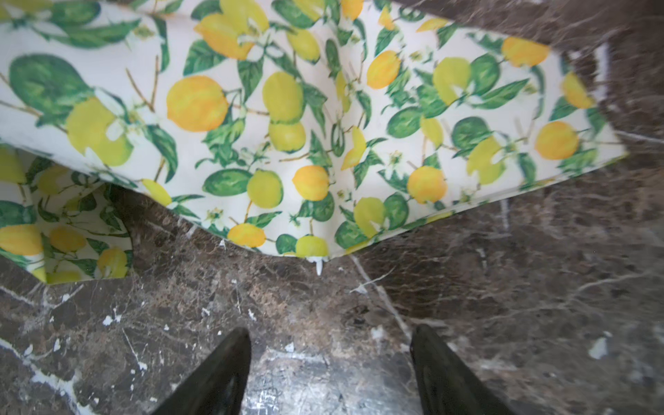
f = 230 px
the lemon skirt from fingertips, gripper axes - left: 1cm / up: 7cm / forward: 7cm
